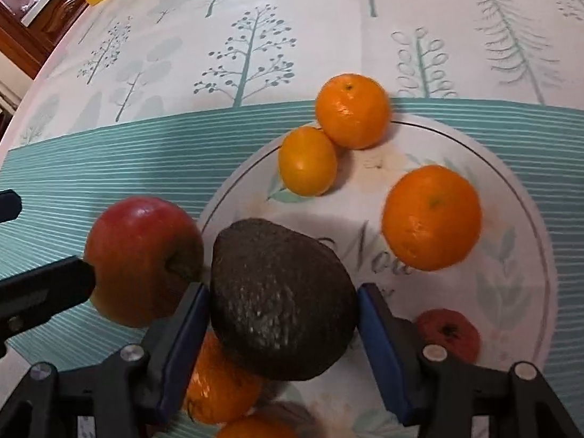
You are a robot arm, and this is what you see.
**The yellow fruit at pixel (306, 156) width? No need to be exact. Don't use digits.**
three centimetres

